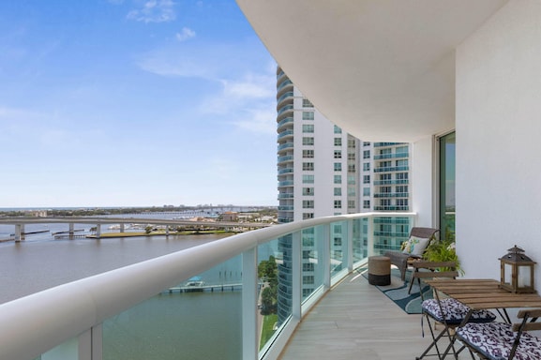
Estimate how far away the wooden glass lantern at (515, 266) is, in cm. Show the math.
Edge pixels: (516, 245), (516, 293)
Real size ≈ 33.7 cm
Size in the image = 293 - 245 = 48 px
Focal length ≈ 320 px
Depth = focal length * real size / size in the image = 320 * 33.7 / 48 = 224.7 cm
